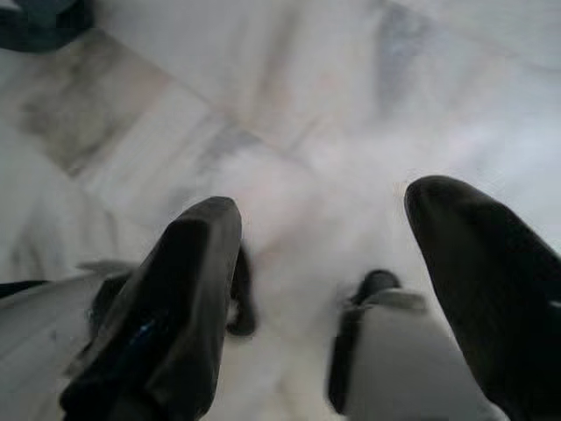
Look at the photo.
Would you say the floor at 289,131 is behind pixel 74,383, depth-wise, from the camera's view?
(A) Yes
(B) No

(A) Yes

